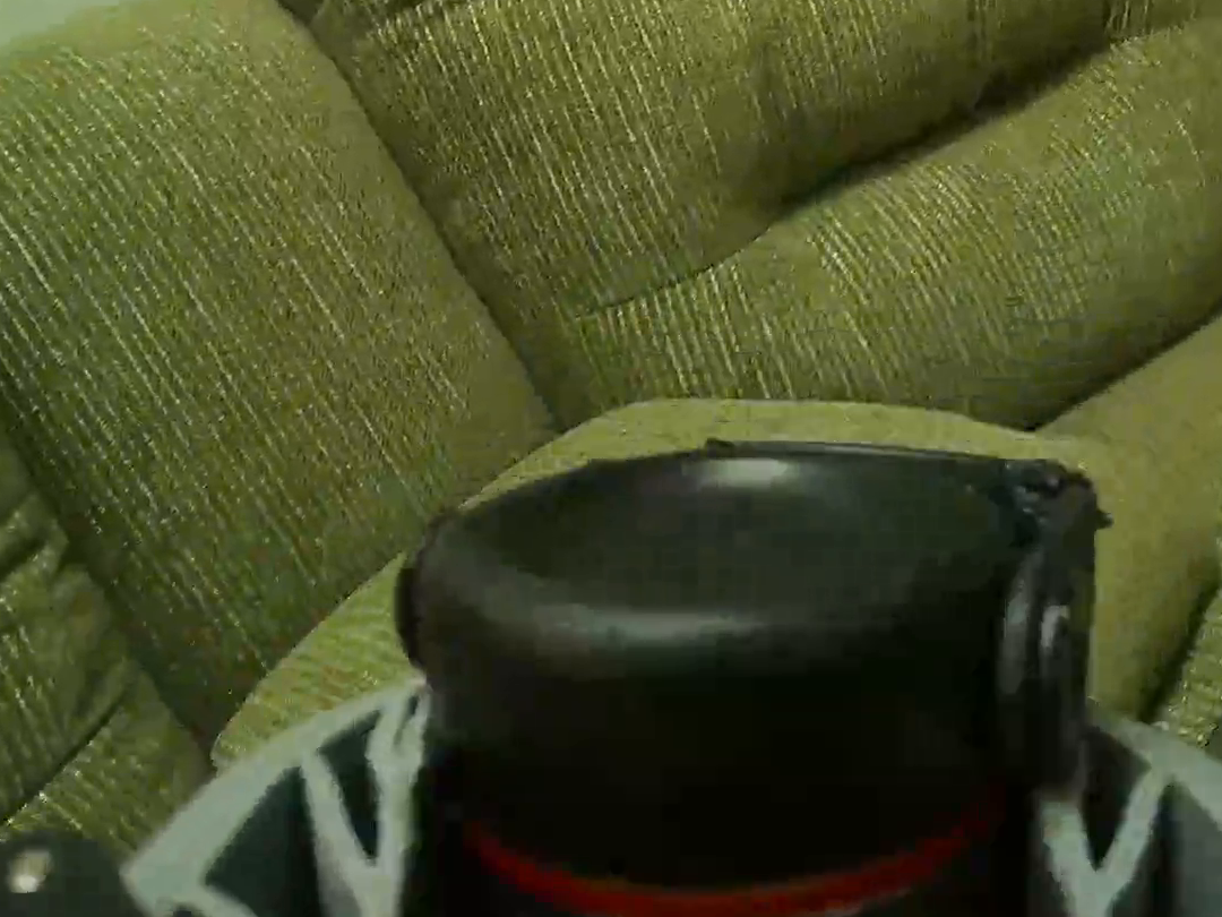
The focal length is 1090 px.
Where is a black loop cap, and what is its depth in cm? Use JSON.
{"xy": [707, 670], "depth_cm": 8.5}
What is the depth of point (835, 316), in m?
0.707
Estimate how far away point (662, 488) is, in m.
0.116
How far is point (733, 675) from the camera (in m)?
0.085
